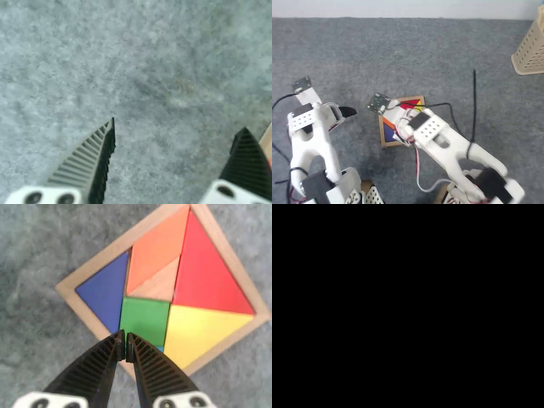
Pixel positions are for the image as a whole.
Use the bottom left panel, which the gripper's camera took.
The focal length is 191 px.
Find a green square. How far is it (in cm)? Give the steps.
Position in the image: (144, 319)
Edge pixels: (120, 319), (166, 326)
Size in the image = √((166 - 120)² + (326 - 319)²) = 47 px
True size ≈ 3.6 cm
Depth = focal length × true size / size in the image = 191 × 3.6 / 47 = 14.6 cm
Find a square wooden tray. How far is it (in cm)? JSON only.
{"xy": [96, 257], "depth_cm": 13.8}
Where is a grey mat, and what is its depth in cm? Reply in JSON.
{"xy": [34, 246], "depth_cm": 13.6}
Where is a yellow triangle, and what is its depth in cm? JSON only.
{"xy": [204, 329], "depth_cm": 15.1}
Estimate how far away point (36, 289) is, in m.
0.14
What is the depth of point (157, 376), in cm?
8.8
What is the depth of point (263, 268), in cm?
15.8
